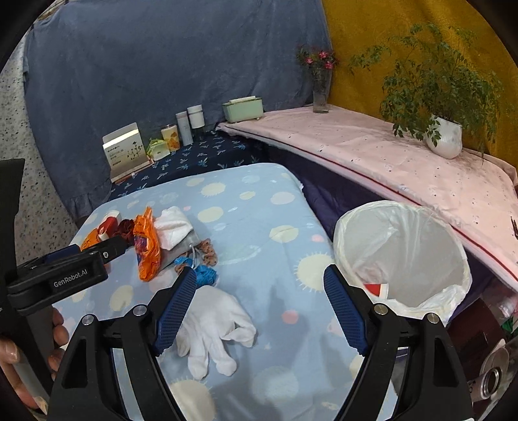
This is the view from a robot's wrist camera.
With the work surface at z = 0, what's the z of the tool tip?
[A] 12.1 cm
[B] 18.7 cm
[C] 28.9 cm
A

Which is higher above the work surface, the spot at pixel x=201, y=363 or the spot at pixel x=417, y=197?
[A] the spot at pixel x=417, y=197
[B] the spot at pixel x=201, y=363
A

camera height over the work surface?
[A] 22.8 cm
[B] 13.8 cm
A

